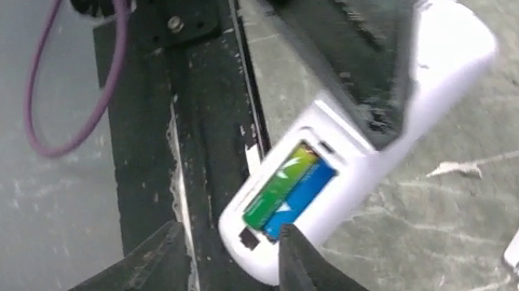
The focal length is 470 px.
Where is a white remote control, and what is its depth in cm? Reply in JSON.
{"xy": [323, 169], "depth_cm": 19.1}
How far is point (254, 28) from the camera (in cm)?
38.5
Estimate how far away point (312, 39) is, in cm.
17.9
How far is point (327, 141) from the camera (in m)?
0.189
